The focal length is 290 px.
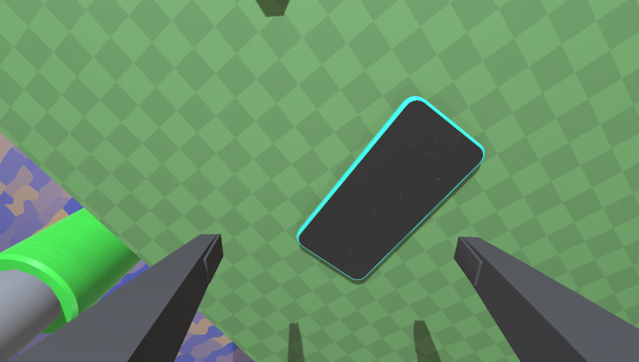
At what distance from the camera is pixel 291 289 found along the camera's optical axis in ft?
0.852

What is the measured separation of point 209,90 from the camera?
20.2cm

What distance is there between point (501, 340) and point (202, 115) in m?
0.316

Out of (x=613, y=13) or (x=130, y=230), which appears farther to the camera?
(x=130, y=230)

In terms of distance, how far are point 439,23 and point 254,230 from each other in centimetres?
19.6

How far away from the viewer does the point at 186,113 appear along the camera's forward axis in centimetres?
20.9

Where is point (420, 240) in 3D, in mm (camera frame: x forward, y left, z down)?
(232, -80, 48)

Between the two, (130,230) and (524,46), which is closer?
(524,46)

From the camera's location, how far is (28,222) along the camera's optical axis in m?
1.062

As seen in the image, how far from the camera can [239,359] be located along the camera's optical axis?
123.8 centimetres

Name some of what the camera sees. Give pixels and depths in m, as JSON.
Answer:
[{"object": "phone", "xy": [390, 188], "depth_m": 0.209}]

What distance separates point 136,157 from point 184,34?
10.1cm

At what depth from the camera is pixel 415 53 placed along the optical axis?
7.24 inches

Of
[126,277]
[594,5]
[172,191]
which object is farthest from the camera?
[126,277]

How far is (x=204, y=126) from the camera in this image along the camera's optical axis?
21.2cm

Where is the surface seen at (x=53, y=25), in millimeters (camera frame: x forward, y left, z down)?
(195, 177, -104)

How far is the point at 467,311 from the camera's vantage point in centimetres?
25.4

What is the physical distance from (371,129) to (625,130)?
0.164 m
